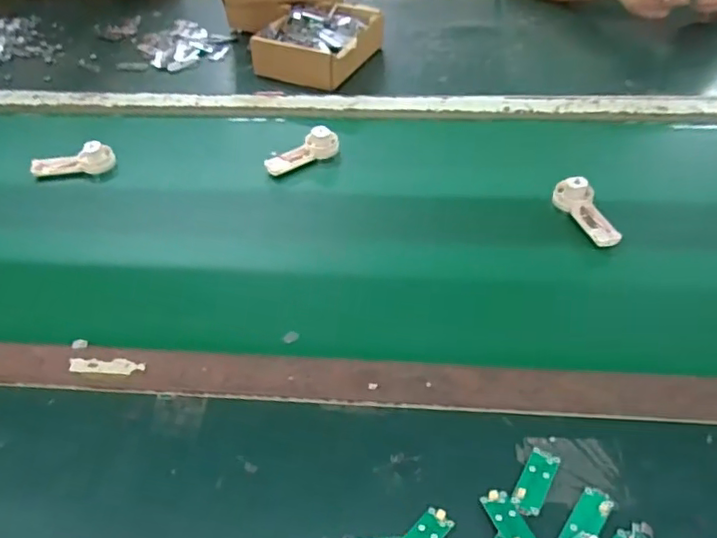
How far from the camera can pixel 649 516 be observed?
0.39 meters

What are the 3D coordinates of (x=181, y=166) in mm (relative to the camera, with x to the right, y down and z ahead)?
(-208, -120, 700)

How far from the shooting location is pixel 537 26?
3.069 feet

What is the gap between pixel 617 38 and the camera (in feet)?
3.07

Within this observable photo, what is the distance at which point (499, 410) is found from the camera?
44.6cm

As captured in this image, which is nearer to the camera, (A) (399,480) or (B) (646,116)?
(A) (399,480)

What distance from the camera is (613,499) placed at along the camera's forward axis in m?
0.39

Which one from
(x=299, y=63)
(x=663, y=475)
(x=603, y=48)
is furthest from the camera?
(x=603, y=48)

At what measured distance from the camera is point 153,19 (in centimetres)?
101.1

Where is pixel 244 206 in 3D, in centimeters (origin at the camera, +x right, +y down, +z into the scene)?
(-13.5, -7.3, 70.2)

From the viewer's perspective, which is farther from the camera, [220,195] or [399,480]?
[220,195]

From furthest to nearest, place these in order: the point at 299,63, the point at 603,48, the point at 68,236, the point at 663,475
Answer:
the point at 603,48, the point at 299,63, the point at 68,236, the point at 663,475

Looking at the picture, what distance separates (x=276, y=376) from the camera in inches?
18.65

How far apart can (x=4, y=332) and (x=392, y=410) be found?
0.50 meters

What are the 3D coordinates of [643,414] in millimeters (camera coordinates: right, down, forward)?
(212, 108, 436)

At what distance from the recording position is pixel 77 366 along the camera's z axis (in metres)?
0.49

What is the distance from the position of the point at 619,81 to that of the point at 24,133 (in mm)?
781

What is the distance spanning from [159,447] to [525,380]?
28.7cm

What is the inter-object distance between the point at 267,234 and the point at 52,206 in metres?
0.25

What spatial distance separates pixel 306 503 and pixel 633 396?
26.0 cm

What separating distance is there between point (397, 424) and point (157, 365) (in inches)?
8.05

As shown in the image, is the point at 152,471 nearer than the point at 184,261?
Yes

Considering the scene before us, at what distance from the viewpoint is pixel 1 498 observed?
1.346ft
